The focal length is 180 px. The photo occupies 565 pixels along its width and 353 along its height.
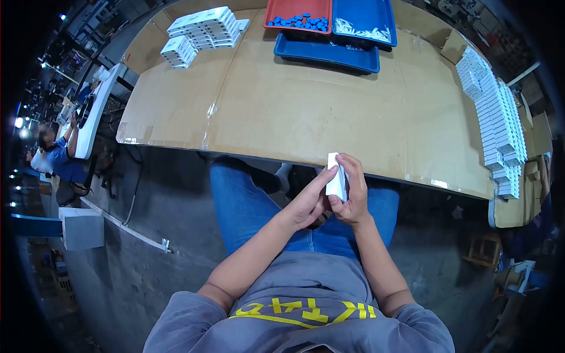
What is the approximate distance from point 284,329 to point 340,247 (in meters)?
0.29

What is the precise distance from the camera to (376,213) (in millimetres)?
482

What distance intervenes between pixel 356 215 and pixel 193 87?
0.66 m

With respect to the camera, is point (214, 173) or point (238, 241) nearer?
point (238, 241)

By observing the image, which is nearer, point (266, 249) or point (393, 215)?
point (266, 249)

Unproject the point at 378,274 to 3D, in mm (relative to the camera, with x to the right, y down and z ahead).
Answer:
(214, 220, 348)

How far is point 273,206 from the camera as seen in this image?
1.802 feet

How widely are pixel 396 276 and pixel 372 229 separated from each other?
14.4 cm

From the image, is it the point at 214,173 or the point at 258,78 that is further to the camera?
the point at 214,173

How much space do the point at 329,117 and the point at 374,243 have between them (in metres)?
0.35

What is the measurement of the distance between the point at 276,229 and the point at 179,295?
0.24 meters

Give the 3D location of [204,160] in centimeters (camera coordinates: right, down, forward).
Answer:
(-57.9, -14.6, 117.0)

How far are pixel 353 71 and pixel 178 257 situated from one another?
1.66 metres

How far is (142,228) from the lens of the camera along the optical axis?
1.27 m

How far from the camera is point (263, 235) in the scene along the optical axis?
1.138ft

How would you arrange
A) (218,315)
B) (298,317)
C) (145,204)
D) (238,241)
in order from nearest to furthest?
(298,317) → (218,315) → (238,241) → (145,204)

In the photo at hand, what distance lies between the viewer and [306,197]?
320 millimetres

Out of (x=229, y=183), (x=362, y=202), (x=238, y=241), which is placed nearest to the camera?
(x=362, y=202)

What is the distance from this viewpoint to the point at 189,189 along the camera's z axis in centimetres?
119.9

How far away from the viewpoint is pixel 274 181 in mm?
997

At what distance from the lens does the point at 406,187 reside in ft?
3.48

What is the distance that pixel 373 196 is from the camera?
1.674 feet

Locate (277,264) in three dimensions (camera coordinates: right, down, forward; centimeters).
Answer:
(-2.3, 19.2, 39.0)
